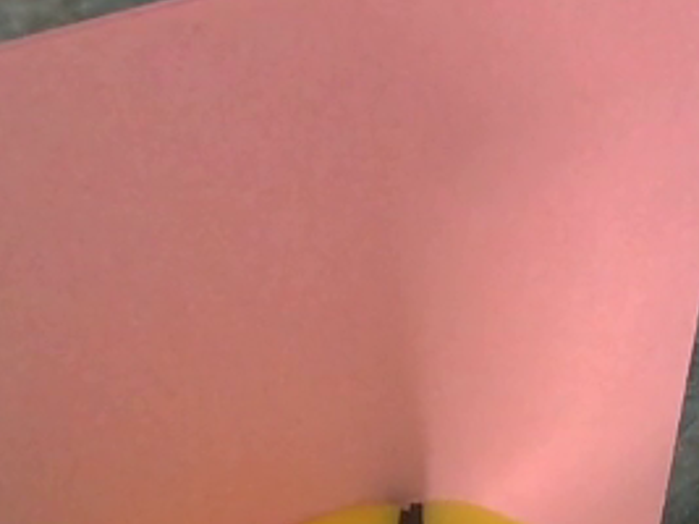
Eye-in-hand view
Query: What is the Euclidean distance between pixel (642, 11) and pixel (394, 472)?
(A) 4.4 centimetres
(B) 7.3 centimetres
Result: A
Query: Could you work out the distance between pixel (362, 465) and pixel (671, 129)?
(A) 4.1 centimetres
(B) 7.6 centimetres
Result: A
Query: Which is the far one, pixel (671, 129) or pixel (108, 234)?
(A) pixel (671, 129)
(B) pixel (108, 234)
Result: A
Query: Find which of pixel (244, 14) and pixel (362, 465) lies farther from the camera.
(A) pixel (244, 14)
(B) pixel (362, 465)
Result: B
